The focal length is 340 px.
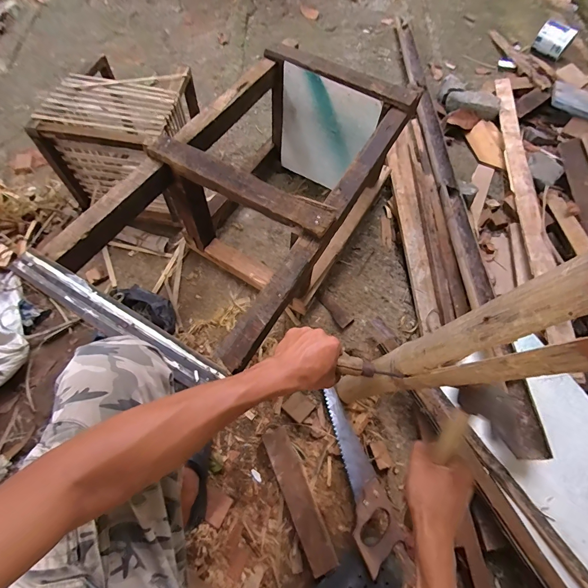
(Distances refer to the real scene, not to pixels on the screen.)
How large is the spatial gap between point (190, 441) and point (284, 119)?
97.0cm

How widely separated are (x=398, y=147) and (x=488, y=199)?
34.8cm

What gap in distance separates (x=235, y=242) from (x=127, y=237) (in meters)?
0.314

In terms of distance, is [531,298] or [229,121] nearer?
[531,298]

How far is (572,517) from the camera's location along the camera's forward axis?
0.697m

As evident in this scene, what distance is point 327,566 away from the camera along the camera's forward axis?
2.200 feet

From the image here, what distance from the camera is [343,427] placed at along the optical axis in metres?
0.801

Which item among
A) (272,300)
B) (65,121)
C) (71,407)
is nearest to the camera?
(71,407)

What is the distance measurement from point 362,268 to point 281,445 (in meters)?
0.533

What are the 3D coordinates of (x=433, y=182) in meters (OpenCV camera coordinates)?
(0.435, -0.349, 1.057)

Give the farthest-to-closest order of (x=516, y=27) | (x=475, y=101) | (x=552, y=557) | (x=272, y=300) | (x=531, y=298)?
1. (x=516, y=27)
2. (x=475, y=101)
3. (x=552, y=557)
4. (x=272, y=300)
5. (x=531, y=298)

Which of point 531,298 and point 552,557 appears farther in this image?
point 552,557

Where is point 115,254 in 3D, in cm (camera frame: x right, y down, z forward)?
(-53.7, -11.9, 101.5)

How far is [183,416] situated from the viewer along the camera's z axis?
0.353 m

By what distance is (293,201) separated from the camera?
0.657 metres

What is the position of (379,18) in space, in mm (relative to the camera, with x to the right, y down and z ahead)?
(406, -1316, 1611)

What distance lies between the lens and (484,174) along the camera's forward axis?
47.11 inches

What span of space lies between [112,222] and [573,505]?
1105mm

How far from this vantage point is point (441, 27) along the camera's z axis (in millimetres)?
1579

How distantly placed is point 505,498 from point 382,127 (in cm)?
83.7

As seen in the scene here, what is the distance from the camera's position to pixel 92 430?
32.0cm

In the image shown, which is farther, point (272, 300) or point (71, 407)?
point (272, 300)

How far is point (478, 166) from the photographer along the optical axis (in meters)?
1.219
